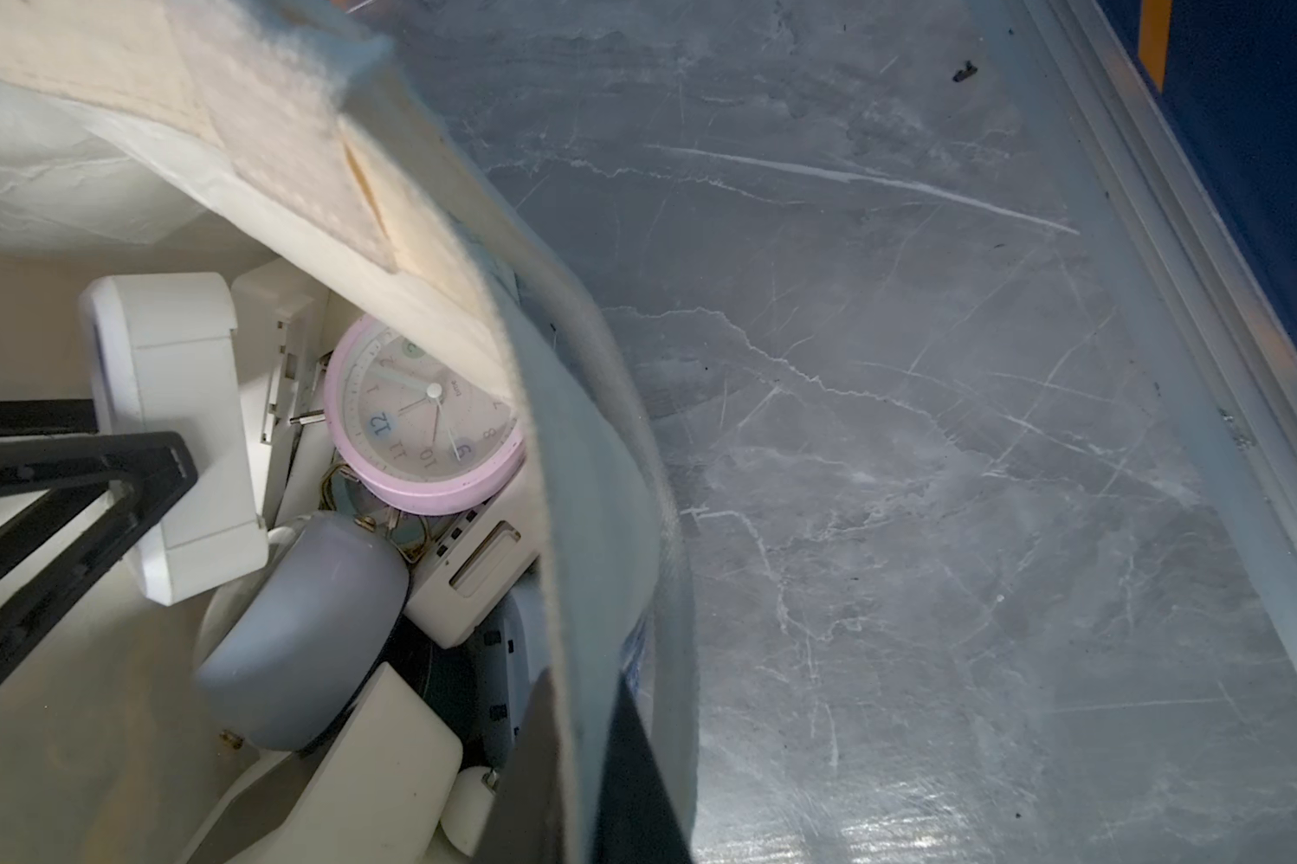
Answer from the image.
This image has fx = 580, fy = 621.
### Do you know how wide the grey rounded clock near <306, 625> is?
53 millimetres.

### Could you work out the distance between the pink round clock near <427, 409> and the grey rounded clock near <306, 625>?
91 millimetres.

